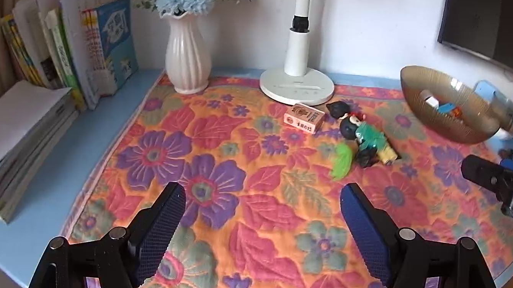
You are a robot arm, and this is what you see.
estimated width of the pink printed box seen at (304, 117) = 0.061 metres.
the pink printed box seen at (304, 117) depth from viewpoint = 0.369 metres.
